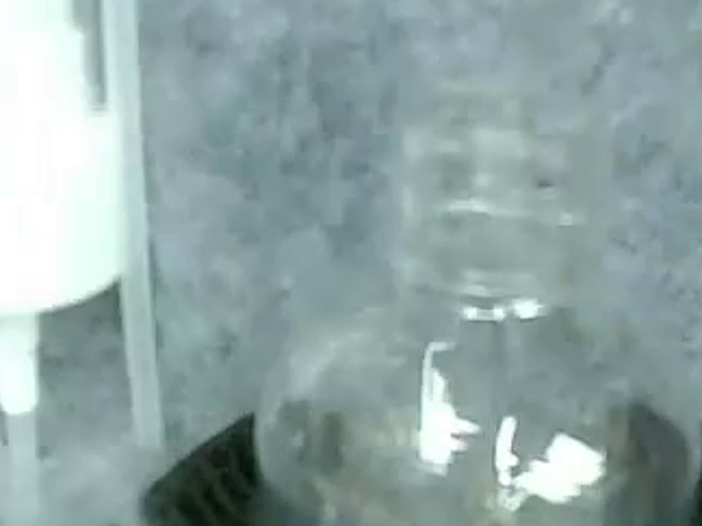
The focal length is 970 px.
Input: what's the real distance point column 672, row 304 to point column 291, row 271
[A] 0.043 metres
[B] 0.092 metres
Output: [A]
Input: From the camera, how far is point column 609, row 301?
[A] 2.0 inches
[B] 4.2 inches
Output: [B]
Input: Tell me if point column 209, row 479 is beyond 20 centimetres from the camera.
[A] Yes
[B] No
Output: [B]
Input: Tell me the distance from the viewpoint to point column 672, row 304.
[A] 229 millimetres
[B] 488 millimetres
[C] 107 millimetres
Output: [C]
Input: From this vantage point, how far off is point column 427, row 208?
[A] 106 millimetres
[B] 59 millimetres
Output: [A]
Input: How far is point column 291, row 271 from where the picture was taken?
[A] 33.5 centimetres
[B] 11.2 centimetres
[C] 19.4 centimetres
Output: [B]
